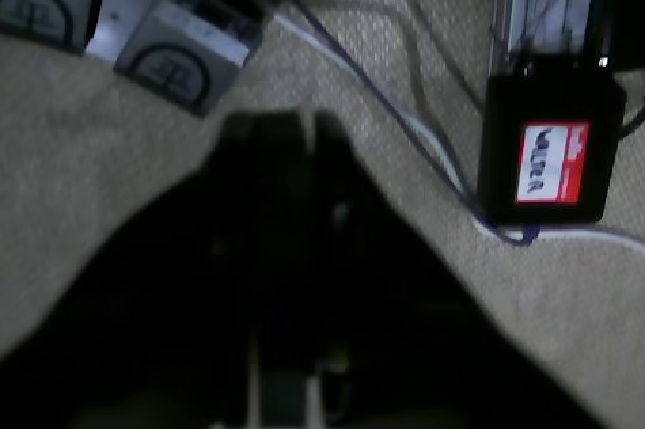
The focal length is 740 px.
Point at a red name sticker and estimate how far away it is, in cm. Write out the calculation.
Position in the image: (550, 166)
Endpoints: (548, 202), (557, 122)
Size in the image = √((557 - 548)² + (202 - 122)²) = 81 px
True size ≈ 6.7 cm
Depth = focal length × true size / size in the image = 740 × 6.7 / 81 = 61.2 cm
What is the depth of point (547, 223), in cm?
61.5
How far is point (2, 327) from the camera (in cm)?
79.8
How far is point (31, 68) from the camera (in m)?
0.641
